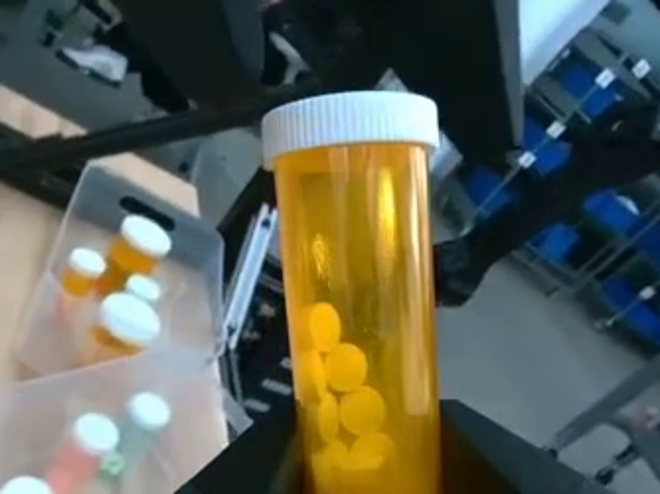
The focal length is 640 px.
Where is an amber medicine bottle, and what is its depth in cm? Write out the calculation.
Location: (356, 313)
Edge pixels: (287, 315), (433, 313)
Apparent size = √((433 - 287)² + (315 - 313)²) = 146 px
Physical size ≈ 2.3 cm
Distance from the camera = focal length × physical size / apparent size = 640 × 2.3 / 146 = 10.1 cm
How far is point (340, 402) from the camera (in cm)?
9.6
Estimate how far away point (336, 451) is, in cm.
9.7
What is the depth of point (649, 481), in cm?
352.5
